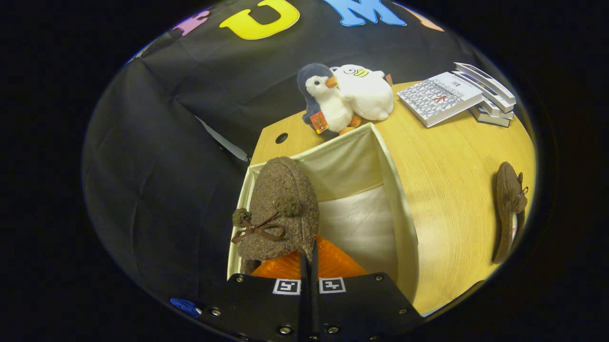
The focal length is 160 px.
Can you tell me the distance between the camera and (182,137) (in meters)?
0.578

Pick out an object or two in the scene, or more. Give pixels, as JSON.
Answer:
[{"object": "open storage box", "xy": [402, 208]}]

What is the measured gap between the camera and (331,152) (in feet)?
0.614

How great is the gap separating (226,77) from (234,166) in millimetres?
587

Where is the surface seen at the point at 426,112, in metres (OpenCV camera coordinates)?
(0.287, -0.180, 0.269)

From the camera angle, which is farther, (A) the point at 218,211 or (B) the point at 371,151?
(A) the point at 218,211

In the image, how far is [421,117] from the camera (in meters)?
0.281

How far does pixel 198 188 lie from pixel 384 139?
0.830 metres

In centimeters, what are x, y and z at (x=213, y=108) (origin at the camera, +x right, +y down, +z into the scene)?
(-50.1, -41.6, 63.8)

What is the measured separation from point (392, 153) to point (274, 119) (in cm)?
62.2

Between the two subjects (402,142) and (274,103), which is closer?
(402,142)

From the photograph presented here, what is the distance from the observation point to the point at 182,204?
559 millimetres

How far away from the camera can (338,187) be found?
0.264m

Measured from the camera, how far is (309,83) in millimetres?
287

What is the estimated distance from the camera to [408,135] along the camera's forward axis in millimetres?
315

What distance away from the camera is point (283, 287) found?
6.1 cm

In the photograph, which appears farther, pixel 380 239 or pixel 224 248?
pixel 224 248

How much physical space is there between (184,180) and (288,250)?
2.508 ft
